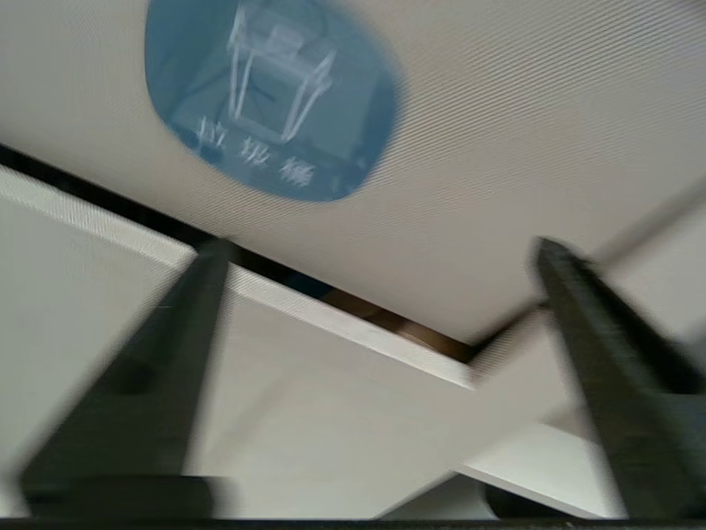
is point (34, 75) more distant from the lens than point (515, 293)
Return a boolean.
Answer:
False
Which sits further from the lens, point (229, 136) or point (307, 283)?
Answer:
point (307, 283)
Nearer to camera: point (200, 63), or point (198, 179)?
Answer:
point (200, 63)
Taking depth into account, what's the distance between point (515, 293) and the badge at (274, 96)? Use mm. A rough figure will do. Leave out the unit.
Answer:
144
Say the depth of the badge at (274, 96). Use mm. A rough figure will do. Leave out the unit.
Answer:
175
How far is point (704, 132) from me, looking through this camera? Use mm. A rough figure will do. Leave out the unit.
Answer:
161
